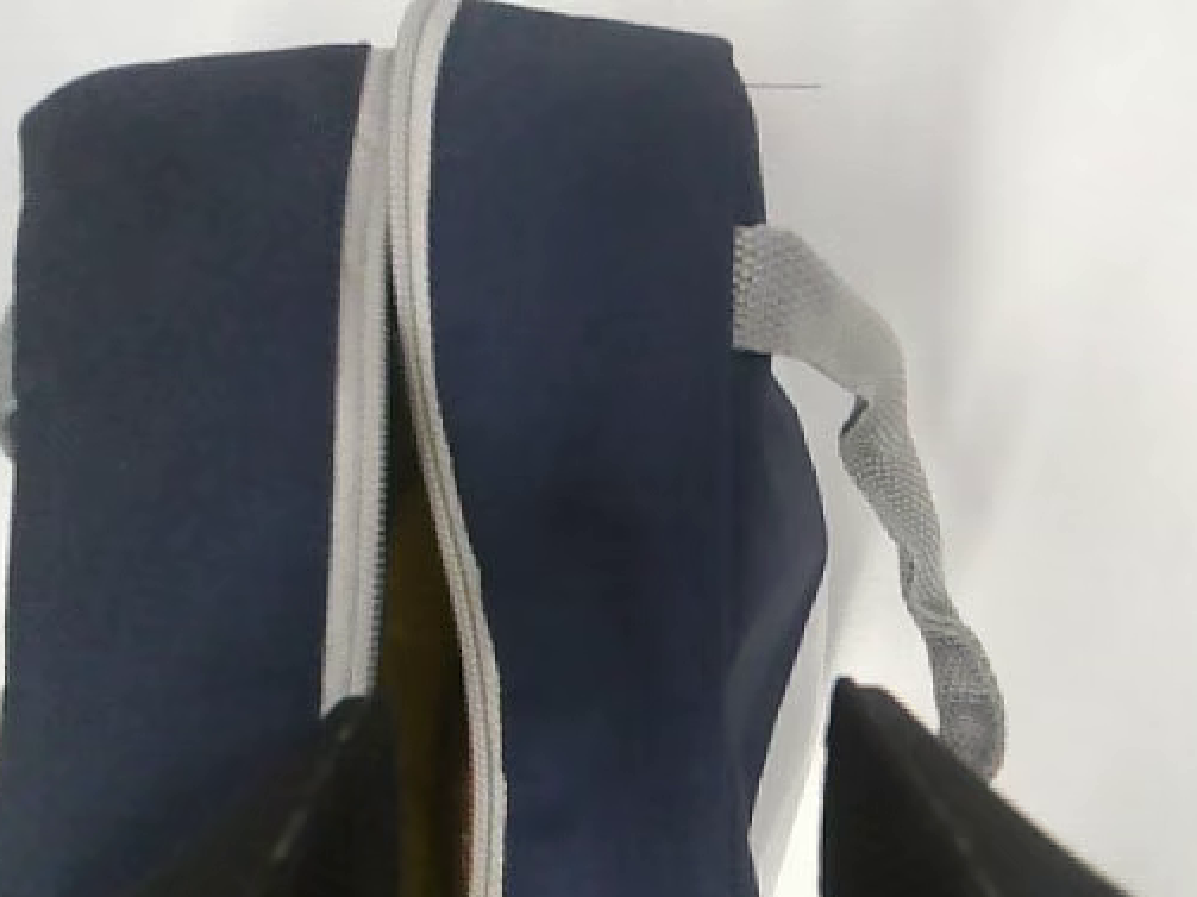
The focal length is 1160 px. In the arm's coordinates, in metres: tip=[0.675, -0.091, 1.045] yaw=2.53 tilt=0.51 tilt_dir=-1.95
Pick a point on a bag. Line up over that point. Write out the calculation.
Bag: at (586, 477)
Where the gripper would land: (688, 658)
Gap right in the picture: about -0.006 m
Gap up in the picture: about 0.034 m
Picture right, in the arm's axes = (cos(yaw), sin(yaw)) = (cos(2.53), sin(2.53)) = (-0.819, 0.574)
Picture up, in the arm's axes = (-sin(yaw), cos(yaw)) = (-0.574, -0.819)
Move = gap right * picture right + gap up * picture up = -0.006 * (-0.819, 0.574) + 0.034 * (-0.574, -0.819) = (-0.015, -0.031) m
Target = tip + move = (0.675, -0.091) + (-0.015, -0.031) = (0.660, -0.122) m
Length of the move = sqrt((-0.015)^2 + (-0.031)^2) = 0.034 m
Lined up before the move (within 0.02 m)? 0.034 >= 0.02, so no
